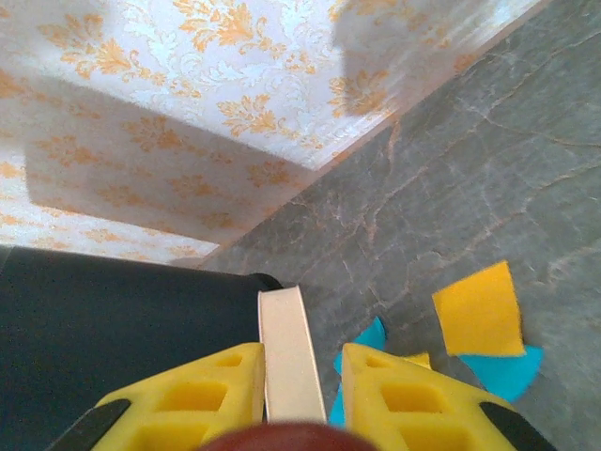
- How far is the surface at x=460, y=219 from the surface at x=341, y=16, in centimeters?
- I'd say 15.1 centimeters.
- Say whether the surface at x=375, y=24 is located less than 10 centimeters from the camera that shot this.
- No.
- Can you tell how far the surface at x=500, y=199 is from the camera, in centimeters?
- 21.9 centimeters.
